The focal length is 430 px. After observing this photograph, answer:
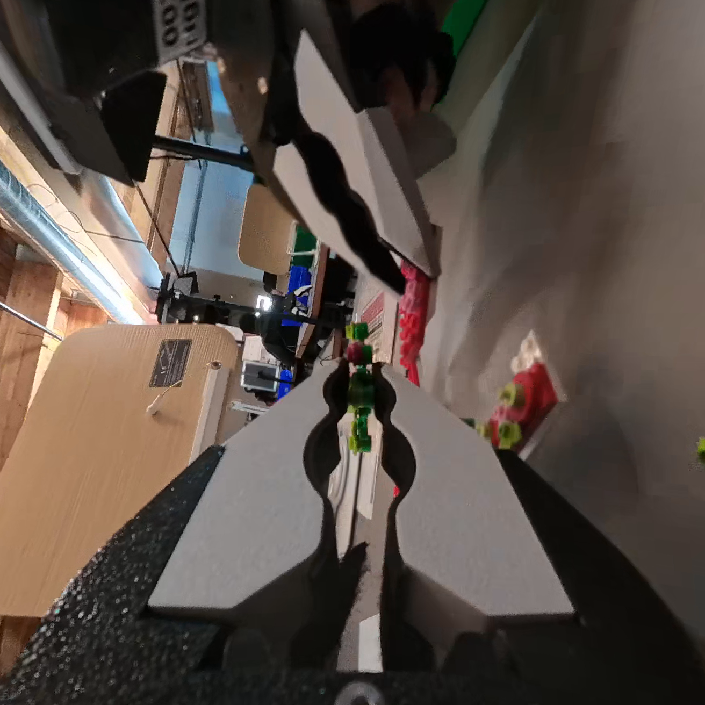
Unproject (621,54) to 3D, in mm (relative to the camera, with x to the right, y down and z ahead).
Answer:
(93, -100, 166)

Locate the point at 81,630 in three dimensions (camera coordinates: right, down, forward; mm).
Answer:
(-38, 40, 56)

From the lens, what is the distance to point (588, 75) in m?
0.183

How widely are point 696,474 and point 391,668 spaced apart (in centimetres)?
21.7

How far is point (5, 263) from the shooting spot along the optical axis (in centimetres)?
416.7

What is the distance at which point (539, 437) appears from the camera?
159 millimetres

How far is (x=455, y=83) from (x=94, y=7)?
265mm

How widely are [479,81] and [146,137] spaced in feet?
1.693

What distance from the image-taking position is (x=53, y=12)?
0.546 feet

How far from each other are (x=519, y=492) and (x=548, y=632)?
0.028m

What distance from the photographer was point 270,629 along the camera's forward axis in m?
0.063

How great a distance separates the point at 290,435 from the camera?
9.7 cm

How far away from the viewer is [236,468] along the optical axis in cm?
8.7

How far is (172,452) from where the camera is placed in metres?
0.462

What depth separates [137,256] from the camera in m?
5.011

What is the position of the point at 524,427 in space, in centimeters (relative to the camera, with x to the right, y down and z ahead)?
(5.9, 2.8, 14.6)
